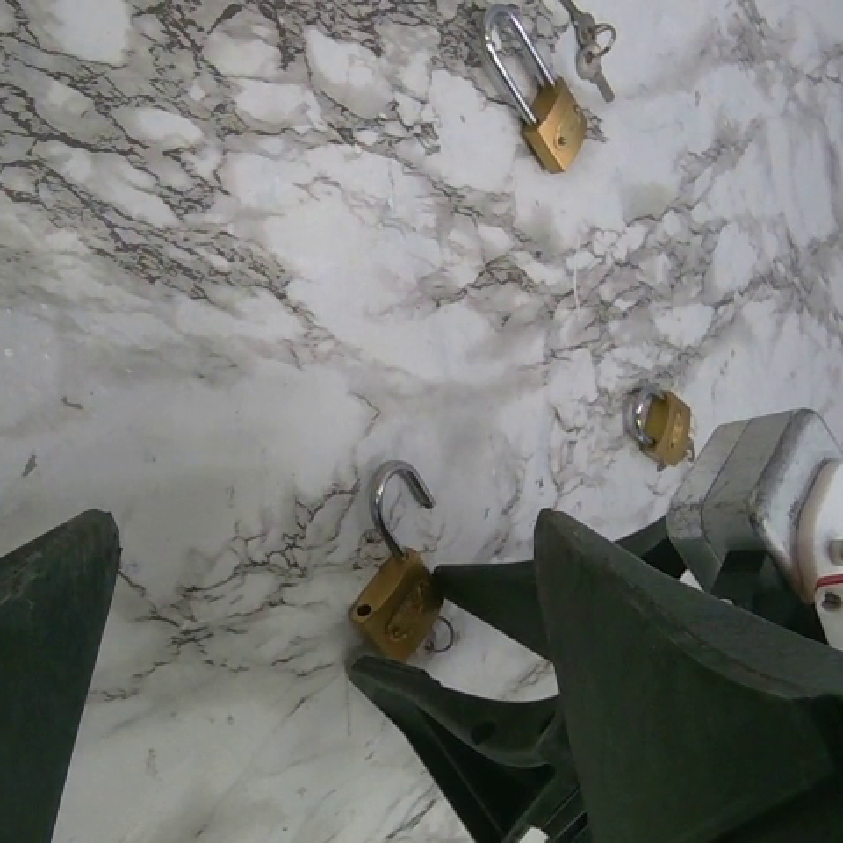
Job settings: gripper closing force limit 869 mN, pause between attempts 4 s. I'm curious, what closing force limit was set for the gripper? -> 869 mN
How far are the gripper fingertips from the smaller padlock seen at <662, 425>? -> Around 327 millimeters.
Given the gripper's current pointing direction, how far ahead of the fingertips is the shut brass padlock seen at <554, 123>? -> Around 222 millimeters.
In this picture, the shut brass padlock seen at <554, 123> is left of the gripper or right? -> Right.
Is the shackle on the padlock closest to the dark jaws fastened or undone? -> It is undone, with one end of the shackle swung free of the body.
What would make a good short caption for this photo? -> Robot grippers and padlocks on marble
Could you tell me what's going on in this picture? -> Three brass padlocks lie on a white and grey marbled surface, with a couple of keys on a ring near one of them. Dark gripper fingers reach in from the edges, and a second pair of dark jaws is right beside one of the padlocks.
